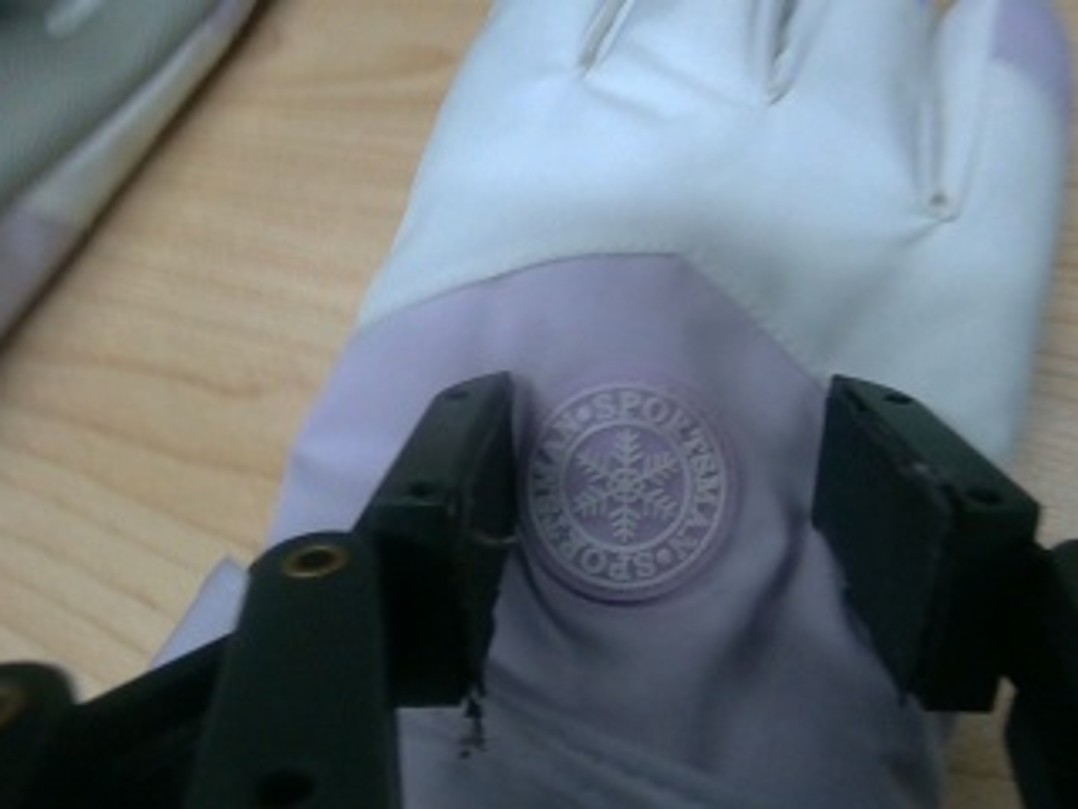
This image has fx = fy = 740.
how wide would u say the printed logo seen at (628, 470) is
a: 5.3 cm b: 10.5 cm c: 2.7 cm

c

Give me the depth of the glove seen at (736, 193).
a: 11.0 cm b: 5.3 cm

a

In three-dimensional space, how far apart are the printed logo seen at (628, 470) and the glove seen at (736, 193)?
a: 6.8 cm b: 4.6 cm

b

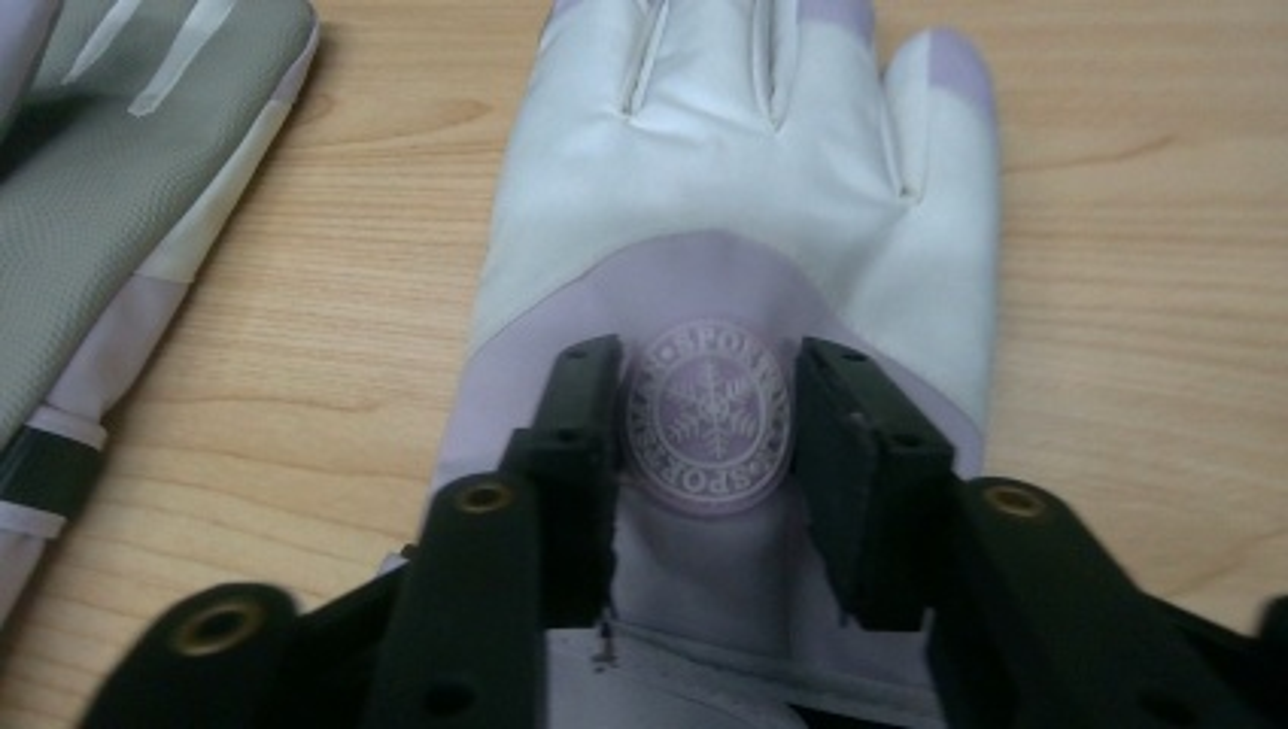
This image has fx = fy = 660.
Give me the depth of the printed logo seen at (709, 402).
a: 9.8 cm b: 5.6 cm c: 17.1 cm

a

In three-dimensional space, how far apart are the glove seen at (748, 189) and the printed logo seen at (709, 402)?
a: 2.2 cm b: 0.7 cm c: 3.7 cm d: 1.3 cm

c

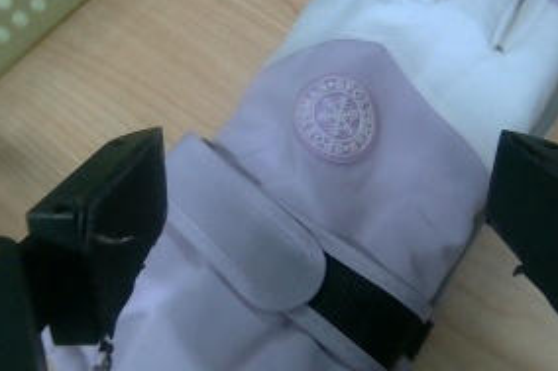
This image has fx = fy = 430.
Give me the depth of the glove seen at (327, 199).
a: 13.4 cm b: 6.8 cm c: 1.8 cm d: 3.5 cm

a

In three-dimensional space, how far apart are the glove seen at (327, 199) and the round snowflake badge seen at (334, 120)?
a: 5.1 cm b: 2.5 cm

b

